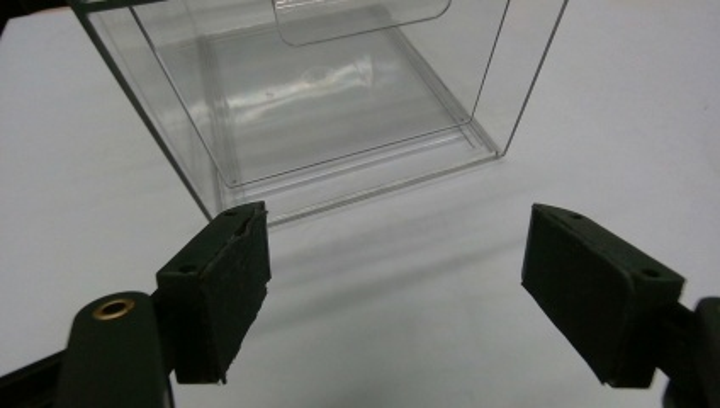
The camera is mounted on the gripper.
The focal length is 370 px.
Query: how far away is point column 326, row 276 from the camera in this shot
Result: 6.5 in
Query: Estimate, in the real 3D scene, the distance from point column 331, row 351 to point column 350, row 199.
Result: 3.0 in
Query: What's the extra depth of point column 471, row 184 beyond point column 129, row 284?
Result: 1.2 in
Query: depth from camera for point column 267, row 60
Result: 10.4 in
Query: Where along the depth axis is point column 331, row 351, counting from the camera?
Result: 5.8 in
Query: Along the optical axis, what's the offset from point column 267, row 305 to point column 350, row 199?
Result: 1.3 in
